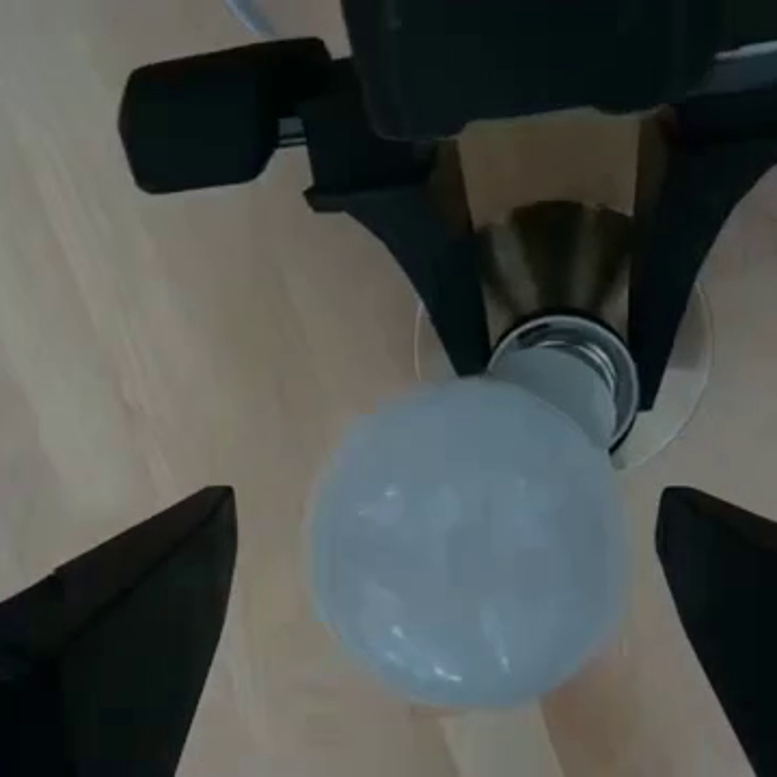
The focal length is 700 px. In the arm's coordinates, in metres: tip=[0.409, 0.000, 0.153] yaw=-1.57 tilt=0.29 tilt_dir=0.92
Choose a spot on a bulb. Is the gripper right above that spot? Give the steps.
Bulb: pixel (467, 538)
Where the gripper would land: (448, 511)
Offset right in the picture ≈ 0.003 m
Offset up in the picture ≈ -0.005 m
Picture right, in the arm's axes = (cos(yaw), sin(yaw)) = (cos(-1.57), sin(-1.57)) = (0.001, -1.000)
Picture up, in the arm's axes = (-sin(yaw), cos(yaw)) = (1.000, 0.001)
Move = offset right · picture right + offset up · picture up = 0.003 · (0.001, -1.000) + (-0.005) · (1.000, 0.001) = (-0.005, -0.003) m
New position = tip + move = (0.409, 0.000) + (-0.005, -0.003) = (0.404, -0.003) m
Distance to move = √((-0.005)² + (-0.003)²) = 0.006 m
Lined up (within 0.02 m)? 0.006 < 0.02, so yes
